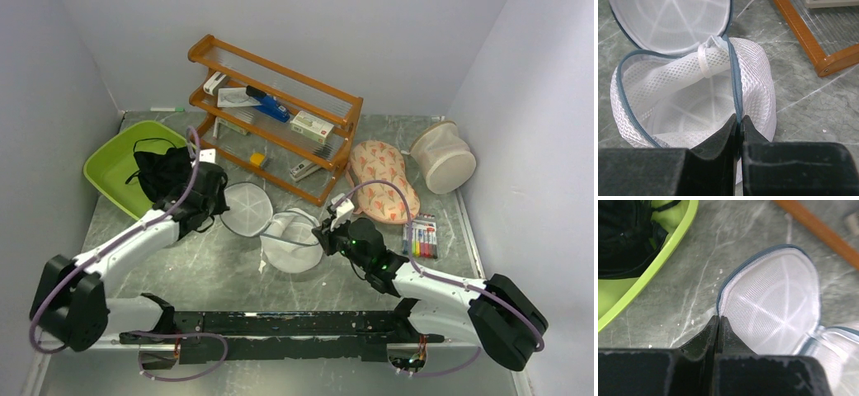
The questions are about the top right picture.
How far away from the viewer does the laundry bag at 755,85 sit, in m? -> approximately 0.146 meters
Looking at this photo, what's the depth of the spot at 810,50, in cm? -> approximately 22.2 centimeters
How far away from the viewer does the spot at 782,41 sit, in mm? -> approximately 265 millimeters
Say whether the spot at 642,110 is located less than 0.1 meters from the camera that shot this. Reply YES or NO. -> NO
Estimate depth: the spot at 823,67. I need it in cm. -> approximately 20.3 centimeters
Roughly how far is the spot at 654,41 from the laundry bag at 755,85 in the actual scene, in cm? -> approximately 17.8 centimeters
